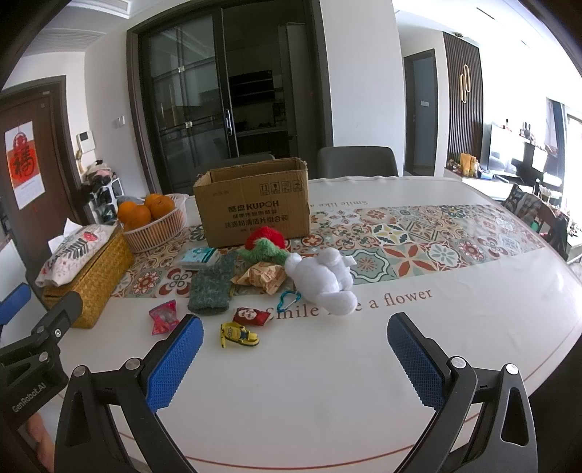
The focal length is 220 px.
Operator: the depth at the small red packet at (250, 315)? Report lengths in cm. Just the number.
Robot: 30.4
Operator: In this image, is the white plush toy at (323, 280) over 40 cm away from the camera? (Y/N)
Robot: N
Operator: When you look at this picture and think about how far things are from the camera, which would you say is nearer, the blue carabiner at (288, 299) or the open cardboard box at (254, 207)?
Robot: blue carabiner
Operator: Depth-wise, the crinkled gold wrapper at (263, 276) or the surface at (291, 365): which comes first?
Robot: surface at (291, 365)
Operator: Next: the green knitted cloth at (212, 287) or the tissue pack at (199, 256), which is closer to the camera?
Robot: green knitted cloth
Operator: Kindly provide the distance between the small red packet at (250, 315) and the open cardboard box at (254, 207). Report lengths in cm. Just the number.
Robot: 22.5
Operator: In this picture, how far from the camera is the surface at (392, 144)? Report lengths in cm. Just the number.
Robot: 150.1
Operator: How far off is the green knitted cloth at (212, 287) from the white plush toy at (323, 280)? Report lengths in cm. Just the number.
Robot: 18.3
